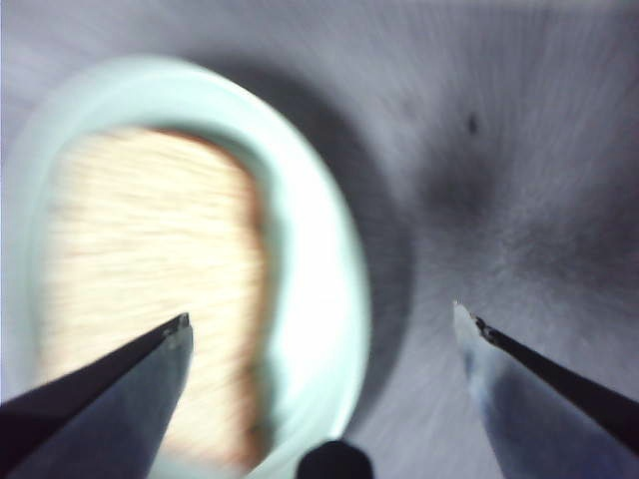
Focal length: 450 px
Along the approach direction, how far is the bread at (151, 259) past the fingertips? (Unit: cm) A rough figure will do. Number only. 8
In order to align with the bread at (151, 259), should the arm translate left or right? left
